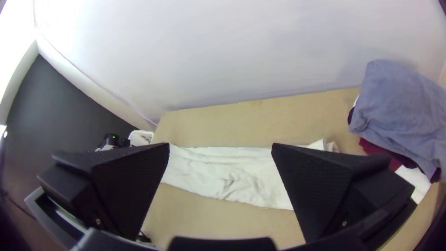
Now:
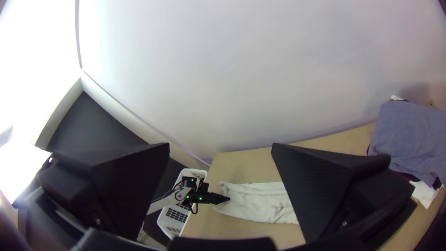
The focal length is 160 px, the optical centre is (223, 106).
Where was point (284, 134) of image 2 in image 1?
[238, 91]
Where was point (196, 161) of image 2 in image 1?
[148, 123]
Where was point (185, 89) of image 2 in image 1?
[126, 34]
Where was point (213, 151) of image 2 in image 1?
[160, 110]
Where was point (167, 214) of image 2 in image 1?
hidden
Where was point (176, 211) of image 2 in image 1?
hidden
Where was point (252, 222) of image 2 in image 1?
[198, 196]
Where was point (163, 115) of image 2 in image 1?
[109, 69]
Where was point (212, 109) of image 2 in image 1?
[154, 58]
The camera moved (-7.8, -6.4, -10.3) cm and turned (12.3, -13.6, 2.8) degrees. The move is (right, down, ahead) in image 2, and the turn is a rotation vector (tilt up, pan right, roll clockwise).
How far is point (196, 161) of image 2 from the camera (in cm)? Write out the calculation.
Match in image 1: (148, 123)
Lens distortion: too large to triangulate
Depth by eye ≈ 148.6 cm
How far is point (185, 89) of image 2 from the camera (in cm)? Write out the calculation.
Match in image 1: (126, 34)
Lens distortion: too large to triangulate
Depth by eye ≈ 69.0 cm
